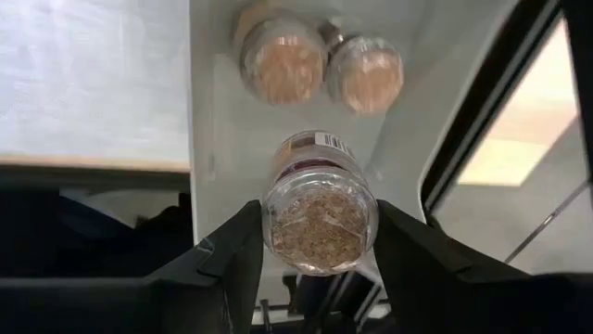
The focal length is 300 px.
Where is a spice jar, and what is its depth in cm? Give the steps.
Pixel: (320, 214)
Edge pixels: (262, 203), (375, 203)
Span in pixels = 375 - 262 = 113 px
Physical span ≈ 3.6 cm
Distance from the camera = focal length * physical span / span in pixels = 300 * 3.6 / 113 = 9.6 cm
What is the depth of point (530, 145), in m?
0.273
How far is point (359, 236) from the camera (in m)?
0.094
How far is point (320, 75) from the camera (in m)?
0.133
